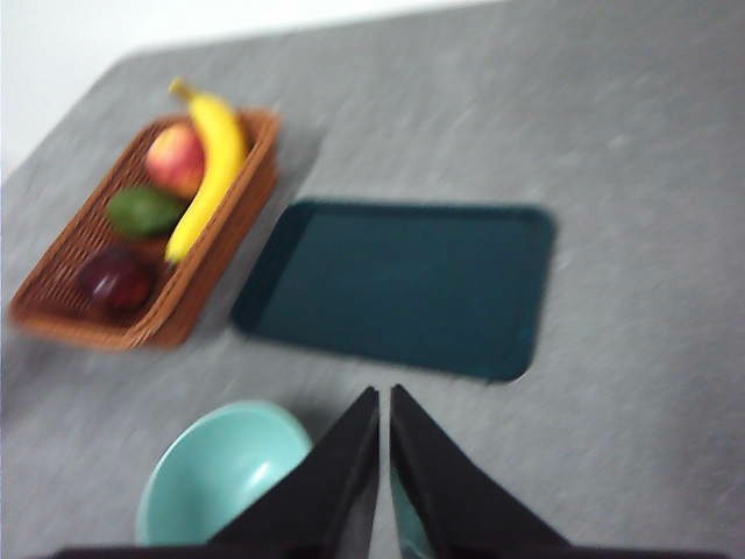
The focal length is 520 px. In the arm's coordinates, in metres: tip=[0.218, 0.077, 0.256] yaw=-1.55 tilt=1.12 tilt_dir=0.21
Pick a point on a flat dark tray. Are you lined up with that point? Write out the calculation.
Flat dark tray: at (402, 285)
Where the gripper would land, going straight down: below the picture
Gap right in the picture ≈ -0.063 m
Gap up in the picture ≈ 0.225 m
Picture right, in the arm's axes = (cos(yaw), sin(yaw)) = (cos(-1.55), sin(-1.55)) = (0.021, -1.000)
Picture up, in the arm's axes = (-sin(yaw), cos(yaw)) = (1.000, 0.021)
Move = gap right × picture right + gap up × picture up = -0.063 × (0.021, -1.000) + 0.225 × (1.000, 0.021) = (0.224, 0.068) m
Target = tip + move = (0.218, 0.077) + (0.224, 0.068) = (0.442, 0.145) m
Length of the move = √(0.224² + 0.068²) = 0.234 m
Lined up (within 0.02 m)? 0.234 ≥ 0.02, so no
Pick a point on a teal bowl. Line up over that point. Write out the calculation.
Teal bowl: at (222, 472)
Where the gripper would land, going straight down: below the picture
Gap right in the picture ≈ -0.200 m
Gap up in the picture ≈ 0.084 m
Picture right, in the arm's axes = (cos(yaw), sin(yaw)) = (cos(-1.55), sin(-1.55)) = (0.021, -1.000)
Picture up, in the arm's axes = (-sin(yaw), cos(yaw)) = (1.000, 0.021)
Move = gap right × picture right + gap up × picture up = -0.200 × (0.021, -1.000) + 0.084 × (1.000, 0.021) = (0.080, 0.202) m
Target = tip + move = (0.218, 0.077) + (0.080, 0.202) = (0.298, 0.279) m
Length of the move = √(0.080² + 0.202²) = 0.217 m
Lined up before the move (within 0.02 m)? 0.217 ≥ 0.02, so no
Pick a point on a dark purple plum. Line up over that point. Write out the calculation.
Dark purple plum: at (114, 281)
Where the gripper would land, going straight down: below the picture
Gap right in the picture ≈ -0.320 m
Gap up in the picture ≈ 0.256 m
Picture right, in the arm's axes = (cos(yaw), sin(yaw)) = (cos(-1.55), sin(-1.55)) = (0.021, -1.000)
Picture up, in the arm's axes = (-sin(yaw), cos(yaw)) = (1.000, 0.021)
Move = gap right × picture right + gap up × picture up = -0.320 × (0.021, -1.000) + 0.256 × (1.000, 0.021) = (0.249, 0.325) m
Target = tip + move = (0.218, 0.077) + (0.249, 0.325) = (0.467, 0.402) m
Length of the move = √(0.249² + 0.325²) = 0.409 m
Lined up before the move (within 0.02 m)? 0.409 ≥ 0.02, so no
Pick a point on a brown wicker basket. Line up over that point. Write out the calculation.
Brown wicker basket: at (164, 316)
Where the gripper would land, going straight down: below the picture
Gap right in the picture ≈ -0.248 m
Gap up in the picture ≈ 0.199 m
Picture right, in the arm's axes = (cos(yaw), sin(yaw)) = (cos(-1.55), sin(-1.55)) = (0.021, -1.000)
Picture up, in the arm's axes = (-sin(yaw), cos(yaw)) = (1.000, 0.021)
Move = gap right × picture right + gap up × picture up = -0.248 × (0.021, -1.000) + 0.199 × (1.000, 0.021) = (0.194, 0.252) m
Target = tip + move = (0.218, 0.077) + (0.194, 0.252) = (0.412, 0.329) m
Length of the move = √(0.194² + 0.252²) = 0.318 m
Lined up before the move (within 0.02 m)? 0.318 ≥ 0.02, so no
